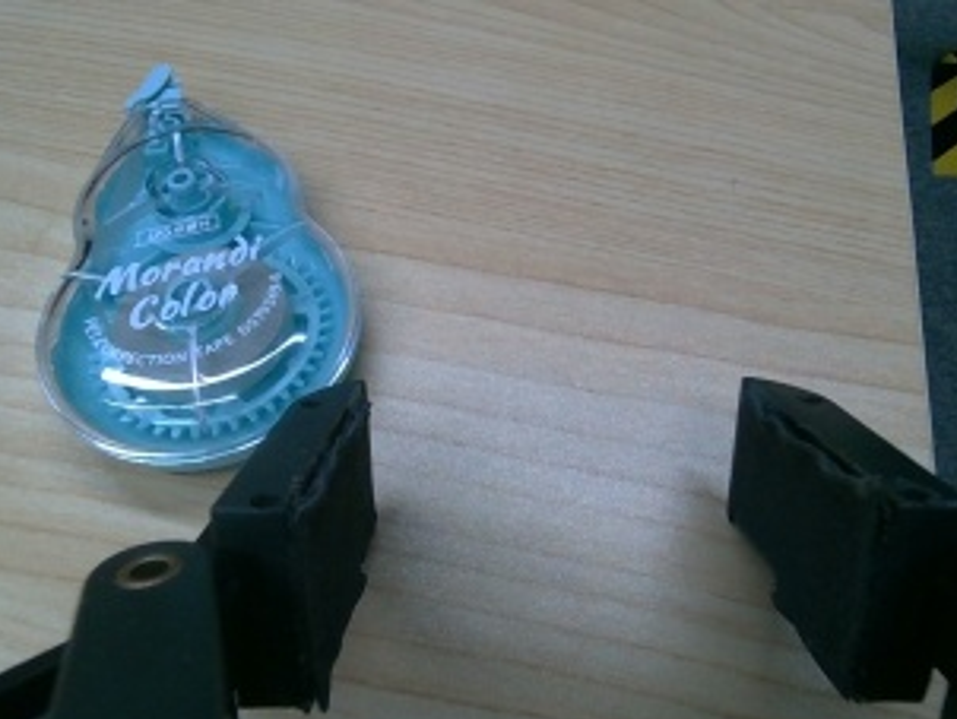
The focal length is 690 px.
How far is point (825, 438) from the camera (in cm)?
7.5
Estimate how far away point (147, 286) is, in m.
0.11
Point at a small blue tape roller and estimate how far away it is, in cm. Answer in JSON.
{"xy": [204, 324], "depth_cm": 10.8}
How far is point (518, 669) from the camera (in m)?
0.10
